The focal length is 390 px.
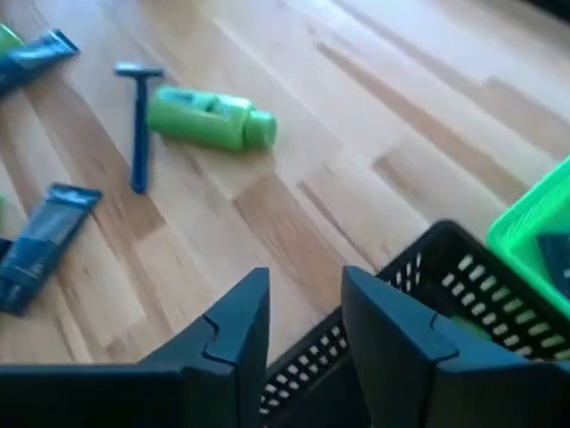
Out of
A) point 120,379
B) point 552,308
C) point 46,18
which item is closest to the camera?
point 120,379

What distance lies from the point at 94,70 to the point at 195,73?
0.334 feet

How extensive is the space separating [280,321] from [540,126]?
0.693 feet

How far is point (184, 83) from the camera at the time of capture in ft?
1.048

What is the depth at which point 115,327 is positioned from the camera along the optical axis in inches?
9.65

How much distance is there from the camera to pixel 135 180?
283mm

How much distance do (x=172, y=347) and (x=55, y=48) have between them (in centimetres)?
39.6

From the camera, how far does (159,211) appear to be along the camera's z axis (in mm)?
275

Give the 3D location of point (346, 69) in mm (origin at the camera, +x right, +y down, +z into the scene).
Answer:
(47, -112, 299)

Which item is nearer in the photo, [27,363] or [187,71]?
[27,363]

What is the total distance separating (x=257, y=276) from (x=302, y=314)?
144mm

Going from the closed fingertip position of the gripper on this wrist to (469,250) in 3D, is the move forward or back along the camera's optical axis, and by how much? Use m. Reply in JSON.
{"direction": "forward", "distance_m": 0.072}

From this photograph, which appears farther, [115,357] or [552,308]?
[115,357]

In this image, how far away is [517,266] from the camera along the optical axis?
0.561 feet

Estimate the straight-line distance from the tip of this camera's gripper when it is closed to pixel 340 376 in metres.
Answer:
0.123

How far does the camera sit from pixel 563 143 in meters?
0.248

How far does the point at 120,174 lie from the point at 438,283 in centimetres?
23.7

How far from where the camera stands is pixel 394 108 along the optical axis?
0.911 ft

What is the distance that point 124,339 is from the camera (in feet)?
0.792

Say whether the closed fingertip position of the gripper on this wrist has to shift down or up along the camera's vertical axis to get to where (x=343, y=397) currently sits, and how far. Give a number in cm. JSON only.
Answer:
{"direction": "down", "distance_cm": 7.9}

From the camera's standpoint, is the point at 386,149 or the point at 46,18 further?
the point at 46,18

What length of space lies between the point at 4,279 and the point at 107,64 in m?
0.207

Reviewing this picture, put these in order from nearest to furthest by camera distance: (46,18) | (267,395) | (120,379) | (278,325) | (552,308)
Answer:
(120,379) → (552,308) → (267,395) → (278,325) → (46,18)

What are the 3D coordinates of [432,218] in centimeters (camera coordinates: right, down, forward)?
(9.2, 0.3, 24.2)

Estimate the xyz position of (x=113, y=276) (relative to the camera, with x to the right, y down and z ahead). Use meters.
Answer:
(-0.118, 0.043, 0.260)

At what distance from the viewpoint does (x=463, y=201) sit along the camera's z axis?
24.3 centimetres

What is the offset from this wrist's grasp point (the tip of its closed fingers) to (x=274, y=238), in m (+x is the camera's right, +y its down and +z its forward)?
(-0.014, -0.002, 0.143)
